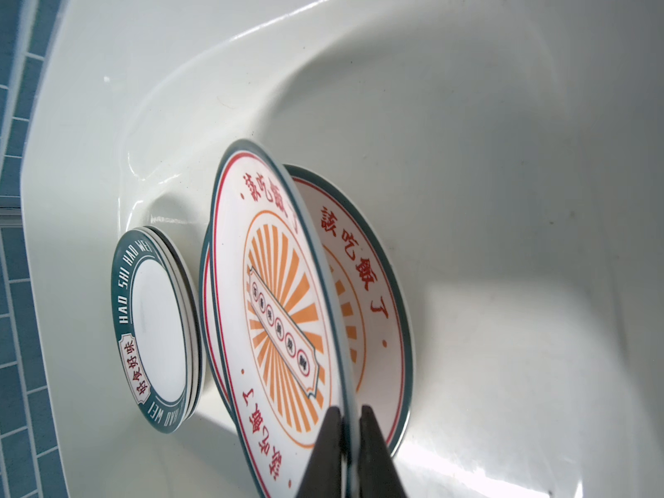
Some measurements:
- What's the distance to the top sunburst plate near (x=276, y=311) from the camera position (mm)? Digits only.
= 153
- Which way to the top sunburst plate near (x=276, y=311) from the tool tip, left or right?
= left
